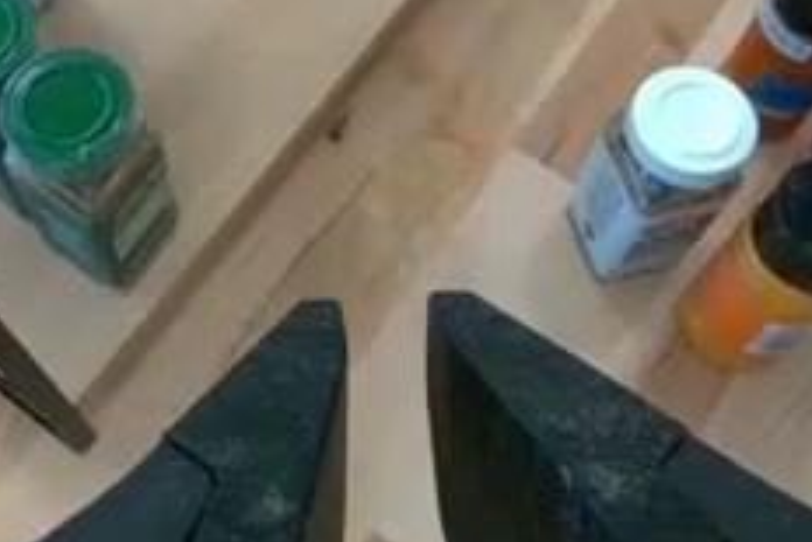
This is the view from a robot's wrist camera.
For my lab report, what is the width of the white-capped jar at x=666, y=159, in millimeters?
Around 52 millimeters
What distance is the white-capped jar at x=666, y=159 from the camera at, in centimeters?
Around 40.5 centimeters
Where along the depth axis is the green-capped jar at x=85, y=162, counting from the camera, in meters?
Around 0.361 meters
